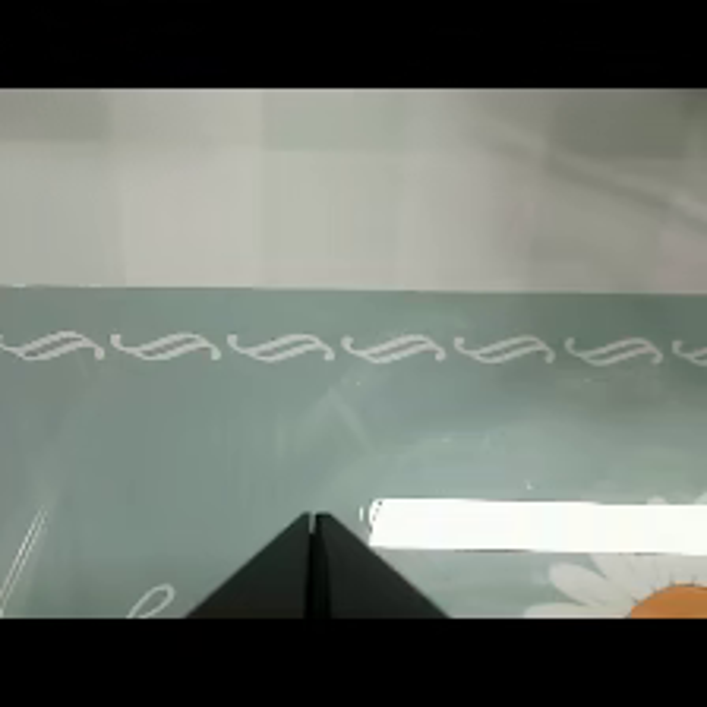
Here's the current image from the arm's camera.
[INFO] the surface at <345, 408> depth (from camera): 26.8 centimeters
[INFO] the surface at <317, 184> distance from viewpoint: 22.8 centimeters
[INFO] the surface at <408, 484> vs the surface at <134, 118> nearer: The surface at <134, 118>
